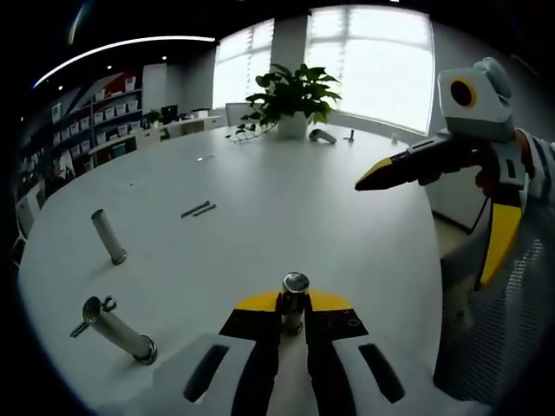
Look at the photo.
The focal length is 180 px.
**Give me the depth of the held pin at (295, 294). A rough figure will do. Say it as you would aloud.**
Eighty-five millimetres.

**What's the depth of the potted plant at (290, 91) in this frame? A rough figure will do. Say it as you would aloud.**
Six hundred fifty-six millimetres.

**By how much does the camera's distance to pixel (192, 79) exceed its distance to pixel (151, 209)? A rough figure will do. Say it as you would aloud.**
Three thousand three hundred thirteen millimetres.

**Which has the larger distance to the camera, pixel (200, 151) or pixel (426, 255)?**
Pixel (200, 151).

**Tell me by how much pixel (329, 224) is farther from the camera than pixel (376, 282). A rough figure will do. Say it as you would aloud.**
Eighty-two millimetres.

